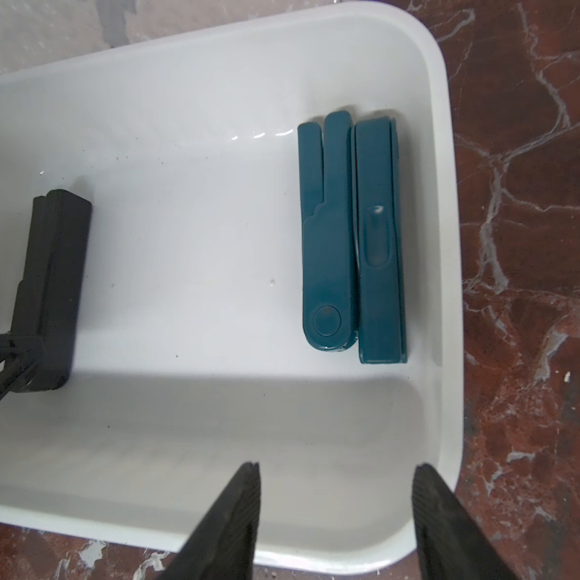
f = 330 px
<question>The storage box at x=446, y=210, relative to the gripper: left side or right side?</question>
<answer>right</answer>
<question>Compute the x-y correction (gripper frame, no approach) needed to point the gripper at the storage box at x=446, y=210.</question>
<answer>Right: 4.8 centimeters, up: 5.5 centimeters.</answer>
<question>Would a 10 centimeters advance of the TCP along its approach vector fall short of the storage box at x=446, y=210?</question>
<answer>No.</answer>
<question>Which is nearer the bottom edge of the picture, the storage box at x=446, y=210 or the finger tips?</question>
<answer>The finger tips.</answer>
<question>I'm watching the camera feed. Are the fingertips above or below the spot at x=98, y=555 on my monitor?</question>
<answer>Above.</answer>
